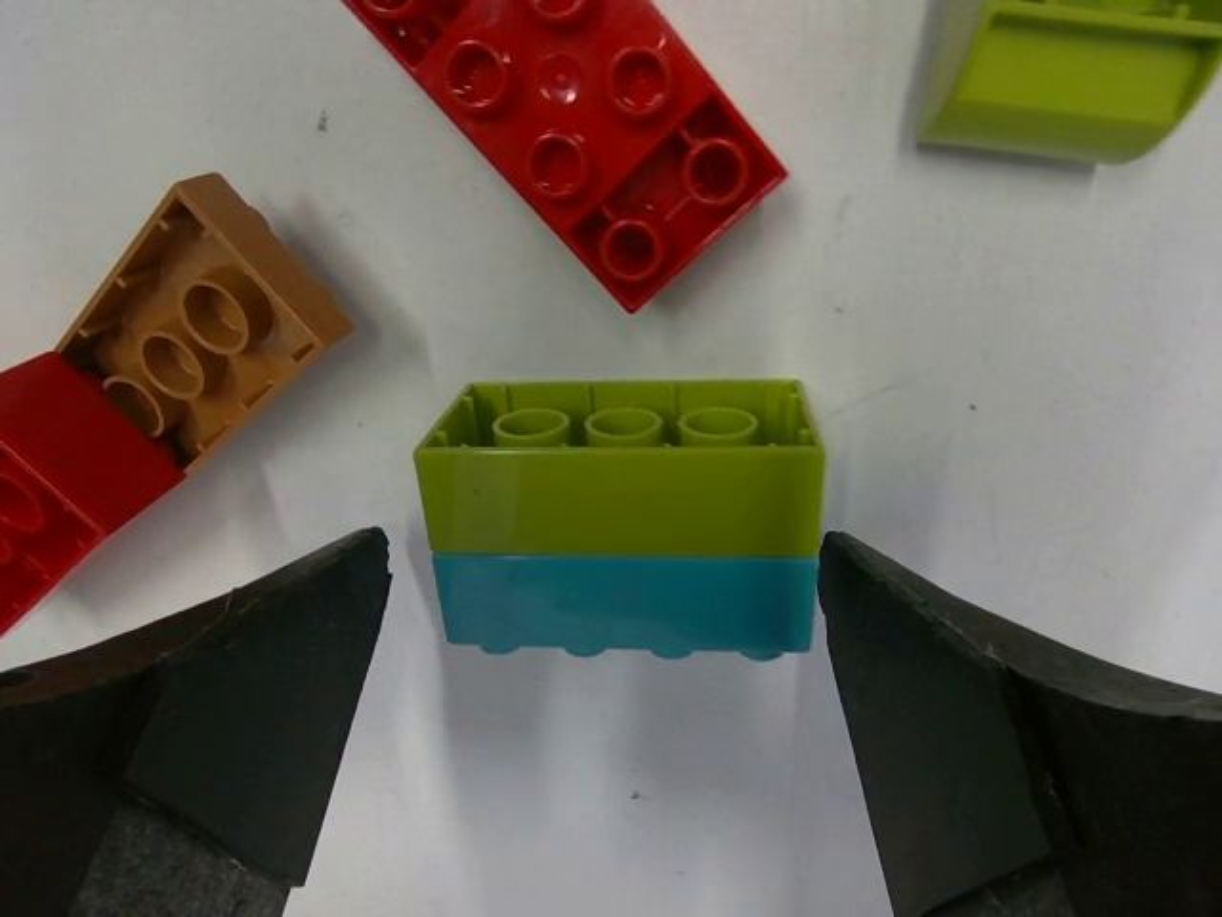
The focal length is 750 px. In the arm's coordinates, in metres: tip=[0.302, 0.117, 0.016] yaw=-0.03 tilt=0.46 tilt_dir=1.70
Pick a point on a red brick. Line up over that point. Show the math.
Red brick: at (575, 134)
Where the gripper would land: (599, 547)
Offset right in the image: about -0.001 m
Offset up in the image: about 0.076 m
Image right, in the arm's axes = (cos(yaw), sin(yaw)) = (cos(-0.03), sin(-0.03)) = (1.000, -0.030)
Image up, in the arm's axes = (-sin(yaw), cos(yaw)) = (0.030, 1.000)
Move = offset right * image right + offset up * image up = -0.001 * (1.000, -0.030) + 0.076 * (0.030, 1.000) = (0.001, 0.076) m
Target = tip + move = (0.302, 0.117) + (0.001, 0.076) = (0.303, 0.193) m
Length of the move = sqrt(0.001^2 + 0.076^2) = 0.076 m
Lined up before the move (within 0.02 m)? 0.076 >= 0.02, so no
